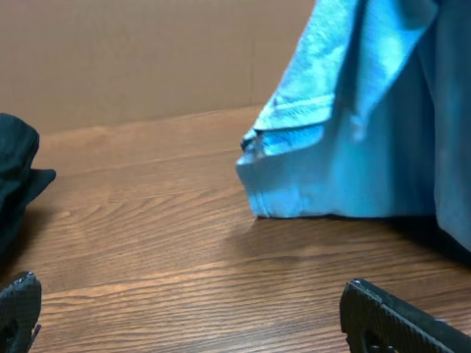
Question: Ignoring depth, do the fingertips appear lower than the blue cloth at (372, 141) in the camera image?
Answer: yes

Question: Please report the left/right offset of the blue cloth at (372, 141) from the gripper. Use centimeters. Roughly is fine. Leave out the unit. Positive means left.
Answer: -16

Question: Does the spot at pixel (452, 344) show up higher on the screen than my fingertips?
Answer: no

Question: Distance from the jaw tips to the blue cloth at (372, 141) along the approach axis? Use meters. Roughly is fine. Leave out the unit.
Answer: 0.20

